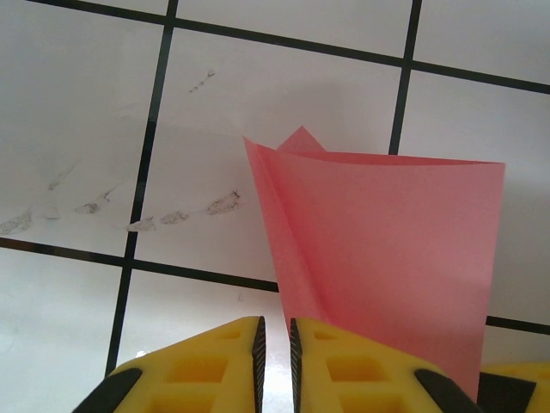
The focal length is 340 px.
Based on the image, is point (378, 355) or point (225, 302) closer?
point (378, 355)

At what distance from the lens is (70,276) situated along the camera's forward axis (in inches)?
5.39

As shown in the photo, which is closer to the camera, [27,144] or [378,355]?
[378,355]

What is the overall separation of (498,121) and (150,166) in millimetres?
146

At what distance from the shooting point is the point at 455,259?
5.51 inches

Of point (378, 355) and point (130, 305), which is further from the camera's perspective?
point (130, 305)

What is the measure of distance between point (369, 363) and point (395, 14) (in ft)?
0.45

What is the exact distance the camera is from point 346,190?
13.8cm

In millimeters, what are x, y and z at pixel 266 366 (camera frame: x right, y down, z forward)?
(-3, 64, 139)

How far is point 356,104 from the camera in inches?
5.52

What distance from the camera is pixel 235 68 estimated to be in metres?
0.14

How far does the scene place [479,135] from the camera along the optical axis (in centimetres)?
14.1

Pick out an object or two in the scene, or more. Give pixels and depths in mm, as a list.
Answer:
- paper plane [386, 249]: 138 mm

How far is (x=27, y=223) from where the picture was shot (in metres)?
0.14

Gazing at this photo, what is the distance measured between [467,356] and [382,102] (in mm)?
111

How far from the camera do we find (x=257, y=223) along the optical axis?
0.14m

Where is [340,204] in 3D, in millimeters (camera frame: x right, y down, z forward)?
(27, -2, 138)
